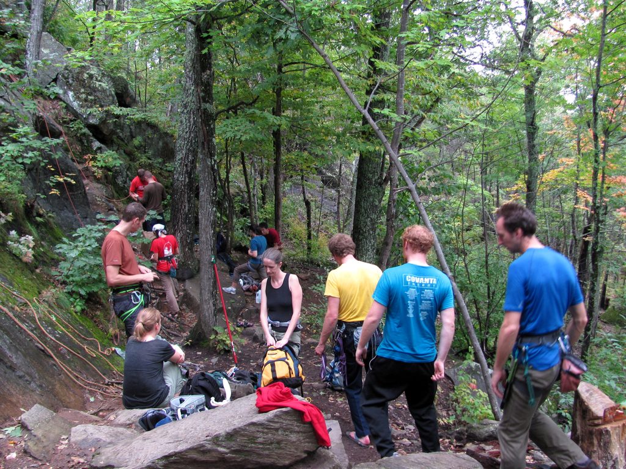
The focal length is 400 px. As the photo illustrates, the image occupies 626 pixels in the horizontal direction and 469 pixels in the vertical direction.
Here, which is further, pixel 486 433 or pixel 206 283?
pixel 206 283

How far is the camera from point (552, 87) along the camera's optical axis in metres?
12.6

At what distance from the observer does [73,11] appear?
44.3 ft

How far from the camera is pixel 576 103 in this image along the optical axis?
32.7 feet

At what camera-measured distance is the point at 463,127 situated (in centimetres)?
584

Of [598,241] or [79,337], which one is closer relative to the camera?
[79,337]

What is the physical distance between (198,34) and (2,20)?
5292mm

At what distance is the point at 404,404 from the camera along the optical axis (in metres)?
5.90

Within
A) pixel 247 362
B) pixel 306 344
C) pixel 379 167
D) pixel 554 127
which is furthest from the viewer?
pixel 554 127

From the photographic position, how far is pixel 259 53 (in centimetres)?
828

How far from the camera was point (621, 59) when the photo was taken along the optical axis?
8.22 meters

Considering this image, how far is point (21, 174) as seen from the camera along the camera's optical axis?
21.2 feet

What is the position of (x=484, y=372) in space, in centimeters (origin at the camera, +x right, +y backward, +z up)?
(203, -470, -163)

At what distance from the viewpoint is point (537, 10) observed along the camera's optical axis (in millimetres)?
9859

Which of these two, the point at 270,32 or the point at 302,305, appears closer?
the point at 270,32

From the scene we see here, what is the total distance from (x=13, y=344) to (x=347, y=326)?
343cm

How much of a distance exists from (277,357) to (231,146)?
8857 mm

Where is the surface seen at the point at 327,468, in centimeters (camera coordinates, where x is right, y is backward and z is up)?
(12, -314, -184)

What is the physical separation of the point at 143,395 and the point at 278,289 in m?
1.69

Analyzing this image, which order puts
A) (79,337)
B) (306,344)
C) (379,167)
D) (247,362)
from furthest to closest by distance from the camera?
(379,167)
(306,344)
(247,362)
(79,337)

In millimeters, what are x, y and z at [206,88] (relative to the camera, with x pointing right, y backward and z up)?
(-1767, -6586, 2425)

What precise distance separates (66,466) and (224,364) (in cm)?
333

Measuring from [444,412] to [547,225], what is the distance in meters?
13.1
